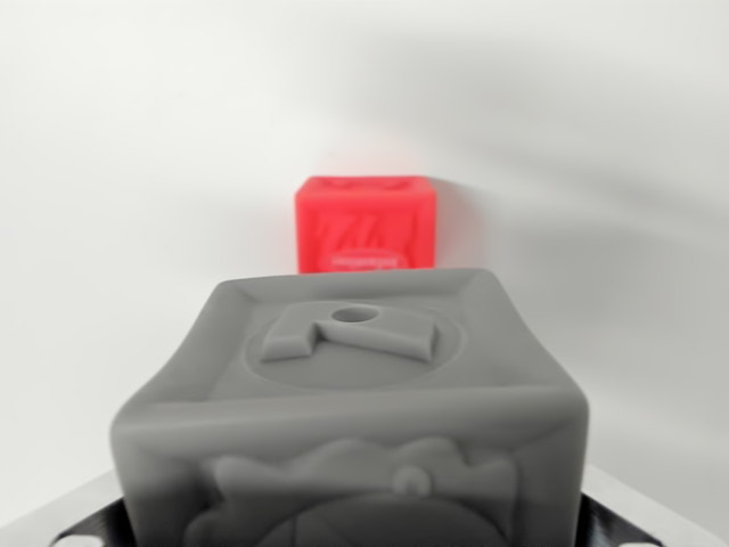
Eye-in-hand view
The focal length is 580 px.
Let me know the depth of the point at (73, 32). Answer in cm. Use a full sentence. Relative to the camera, the point at (73, 32) sits at a depth of 24.8 cm.
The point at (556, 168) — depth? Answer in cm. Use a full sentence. The point at (556, 168) sits 26.4 cm from the camera.
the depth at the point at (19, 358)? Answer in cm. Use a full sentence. The point at (19, 358) sits 29.0 cm from the camera.
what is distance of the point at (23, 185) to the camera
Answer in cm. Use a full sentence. The distance from the camera to the point at (23, 185) is 26.6 cm.
